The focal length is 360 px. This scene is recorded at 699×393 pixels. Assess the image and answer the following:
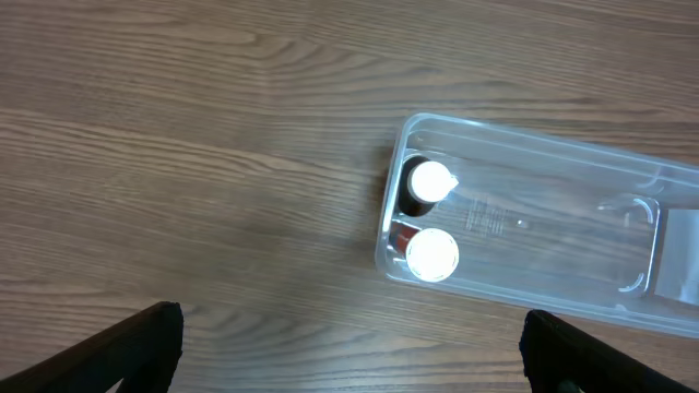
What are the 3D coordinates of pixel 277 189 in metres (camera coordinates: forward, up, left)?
(0.363, 0.008, 0.075)

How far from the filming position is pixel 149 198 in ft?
1.169

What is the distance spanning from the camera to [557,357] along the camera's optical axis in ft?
0.259

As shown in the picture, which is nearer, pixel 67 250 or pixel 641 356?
pixel 67 250

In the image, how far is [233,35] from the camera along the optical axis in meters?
0.365

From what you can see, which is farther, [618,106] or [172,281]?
[618,106]

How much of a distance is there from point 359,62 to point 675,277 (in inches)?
16.22

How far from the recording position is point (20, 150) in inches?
13.86

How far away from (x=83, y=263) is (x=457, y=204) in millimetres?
384

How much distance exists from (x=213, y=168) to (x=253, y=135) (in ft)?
0.173

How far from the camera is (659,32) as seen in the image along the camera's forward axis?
38.8 cm

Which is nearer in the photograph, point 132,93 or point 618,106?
point 132,93

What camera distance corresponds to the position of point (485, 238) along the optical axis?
0.372 metres

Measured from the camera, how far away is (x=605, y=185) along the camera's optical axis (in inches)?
14.99

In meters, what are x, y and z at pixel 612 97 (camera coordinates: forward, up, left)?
(0.384, 0.109, -0.285)

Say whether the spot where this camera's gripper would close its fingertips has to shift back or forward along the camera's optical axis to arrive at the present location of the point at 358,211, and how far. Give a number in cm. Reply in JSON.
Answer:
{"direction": "forward", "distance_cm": 27.1}

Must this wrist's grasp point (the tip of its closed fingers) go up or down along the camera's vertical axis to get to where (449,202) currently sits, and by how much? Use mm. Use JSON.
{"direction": "up", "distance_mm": 29}

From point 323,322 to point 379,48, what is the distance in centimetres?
29.0

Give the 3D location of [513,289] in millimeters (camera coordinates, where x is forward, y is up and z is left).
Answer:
(372, -97, -171)

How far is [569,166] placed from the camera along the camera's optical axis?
378 millimetres

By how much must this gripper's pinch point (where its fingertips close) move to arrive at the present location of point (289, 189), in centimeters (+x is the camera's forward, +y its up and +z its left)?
(26.8, 4.2, 6.2)

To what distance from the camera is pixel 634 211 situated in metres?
0.381

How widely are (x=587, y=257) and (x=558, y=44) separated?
0.233m

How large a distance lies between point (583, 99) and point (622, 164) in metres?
0.081

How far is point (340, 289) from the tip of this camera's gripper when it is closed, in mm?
274
